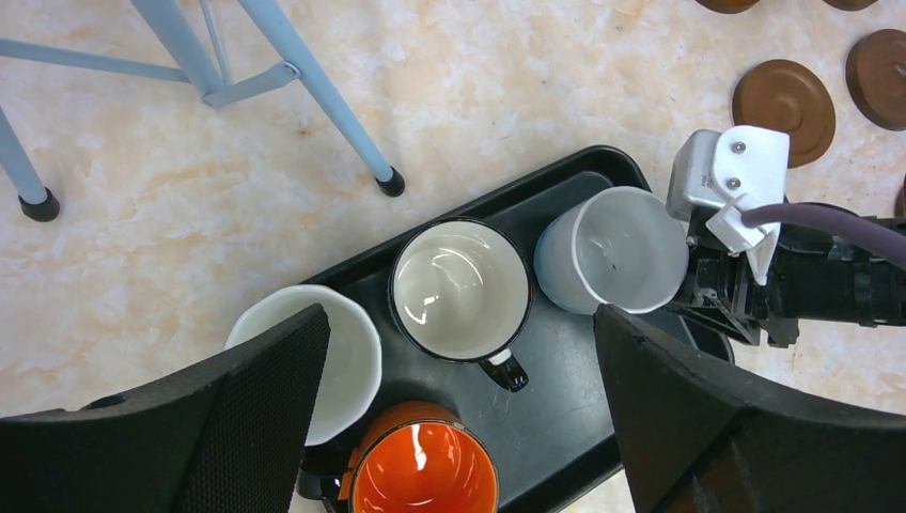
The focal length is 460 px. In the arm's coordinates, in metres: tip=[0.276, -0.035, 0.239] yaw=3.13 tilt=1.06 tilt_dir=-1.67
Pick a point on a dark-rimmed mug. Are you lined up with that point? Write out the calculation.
Dark-rimmed mug: pixel (461, 289)
Where the gripper would land if lowered vertically: (415, 331)
Offset right in the image: about 0.037 m
Offset up in the image: about 0.034 m
Image right, in the arm's axes = (cos(yaw), sin(yaw)) = (cos(3.13), sin(3.13)) = (-1.000, 0.012)
Image up, in the arm's axes = (-sin(yaw), cos(yaw)) = (-0.012, -1.000)
Move = offset right * image right + offset up * image up = 0.037 * (-1.000, 0.012) + 0.034 * (-0.012, -1.000) = (-0.037, -0.034) m
Target = tip + move = (0.276, -0.035) + (-0.037, -0.034) = (0.239, -0.069) m
Length of the move = sqrt((-0.037)^2 + (-0.034)^2) = 0.050 m
Lined up (within 0.02 m)? 0.050 >= 0.02, so no
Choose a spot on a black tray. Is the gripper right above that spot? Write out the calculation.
Black tray: pixel (556, 354)
Where the gripper would land if lowered vertically: (415, 331)
Offset right in the image: about 0.119 m
Offset up in the image: about -0.018 m
Image right, in the arm's axes = (cos(yaw), sin(yaw)) = (cos(3.13), sin(3.13)) = (-1.000, 0.012)
Image up, in the arm's axes = (-sin(yaw), cos(yaw)) = (-0.012, -1.000)
Move = offset right * image right + offset up * image up = 0.119 * (-1.000, 0.012) + (-0.018) * (-0.012, -1.000) = (-0.119, 0.019) m
Target = tip + move = (0.276, -0.035) + (-0.119, 0.019) = (0.157, -0.016) m
Length of the move = sqrt((-0.119)^2 + 0.019^2) = 0.121 m
Lined up (within 0.02 m)? 0.121 >= 0.02, so no
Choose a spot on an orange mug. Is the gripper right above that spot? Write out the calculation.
Orange mug: pixel (422, 469)
Where the gripper would land if lowered vertically: (415, 331)
Offset right in the image: about 0.008 m
Offset up in the image: about -0.103 m
Image right, in the arm's axes = (cos(yaw), sin(yaw)) = (cos(3.13), sin(3.13)) = (-1.000, 0.012)
Image up, in the arm's axes = (-sin(yaw), cos(yaw)) = (-0.012, -1.000)
Move = offset right * image right + offset up * image up = 0.008 * (-1.000, 0.012) + (-0.103) * (-0.012, -1.000) = (-0.007, 0.103) m
Target = tip + move = (0.276, -0.035) + (-0.007, 0.103) = (0.269, 0.068) m
Length of the move = sqrt((-0.007)^2 + 0.103^2) = 0.103 m
Lined up (within 0.02 m)? 0.103 >= 0.02, so no
